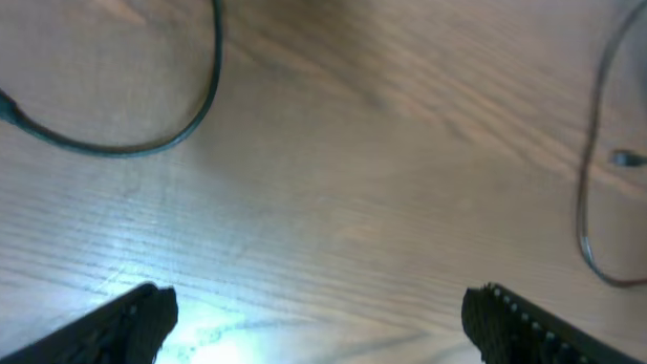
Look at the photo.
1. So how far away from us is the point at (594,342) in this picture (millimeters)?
63 millimeters or so.
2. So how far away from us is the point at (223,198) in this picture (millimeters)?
245 millimeters or so.
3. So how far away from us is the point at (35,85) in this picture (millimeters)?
203 millimeters or so.
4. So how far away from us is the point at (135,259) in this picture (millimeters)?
228 millimeters or so.
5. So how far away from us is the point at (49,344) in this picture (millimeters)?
61 millimeters or so.
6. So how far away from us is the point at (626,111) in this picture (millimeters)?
381 millimeters or so.
